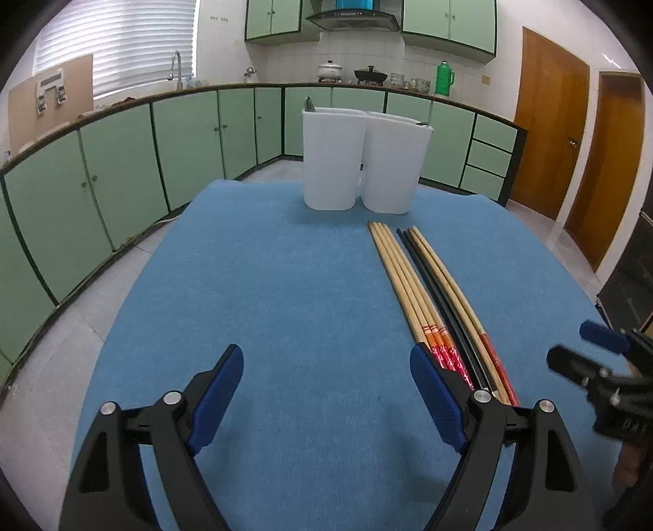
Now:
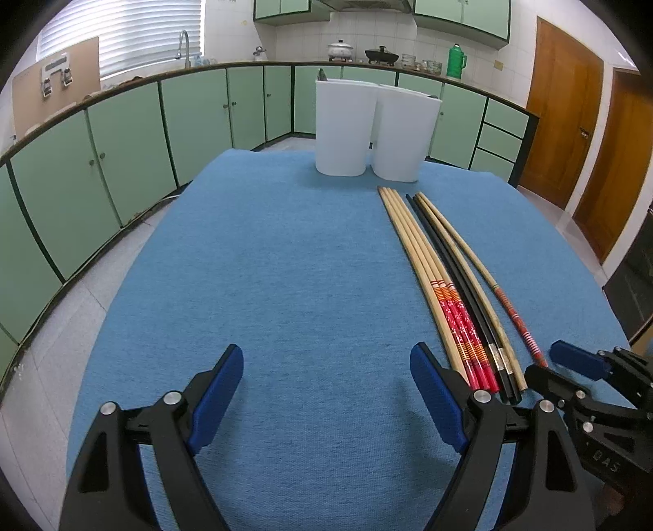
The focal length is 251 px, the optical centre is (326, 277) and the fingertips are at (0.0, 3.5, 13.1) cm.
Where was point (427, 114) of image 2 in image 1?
[418, 143]
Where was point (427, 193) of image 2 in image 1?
[419, 226]
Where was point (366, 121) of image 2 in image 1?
[355, 153]
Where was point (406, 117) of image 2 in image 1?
[396, 147]
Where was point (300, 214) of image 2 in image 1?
[290, 256]
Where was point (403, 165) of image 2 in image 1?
[394, 198]
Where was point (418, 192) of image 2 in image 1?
[410, 227]
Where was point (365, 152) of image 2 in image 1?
[355, 183]
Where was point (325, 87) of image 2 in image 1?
[313, 118]
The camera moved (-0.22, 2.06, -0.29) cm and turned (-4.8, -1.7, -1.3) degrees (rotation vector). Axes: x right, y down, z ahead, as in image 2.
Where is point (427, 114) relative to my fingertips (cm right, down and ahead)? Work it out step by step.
Match in image 1: (418, 143)
Lens distortion: too large to triangulate
Depth ~ 22.2 cm
Right of the camera ~ 11.5 cm
Down from the camera ~ -18.5 cm
From the fingertips = (right, down, depth) - fingertips = (11.5, -18.5, 22.2) - (0.0, 3.5, 13.1) = (11.5, -22.0, 9.1) cm
Is that point where the fingertips would close? no
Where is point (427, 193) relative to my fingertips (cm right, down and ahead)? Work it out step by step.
Match in image 1: (419, 226)
Lens distortion: too large to triangulate
Depth ~ 28.8 cm
Right of the camera ~ 12.8 cm
Down from the camera ~ -10.8 cm
From the fingertips = (right, down, depth) - fingertips = (12.8, -10.8, 28.8) - (0.0, 3.5, 13.1) = (12.8, -14.3, 15.7) cm
Is that point where the fingertips would close? no
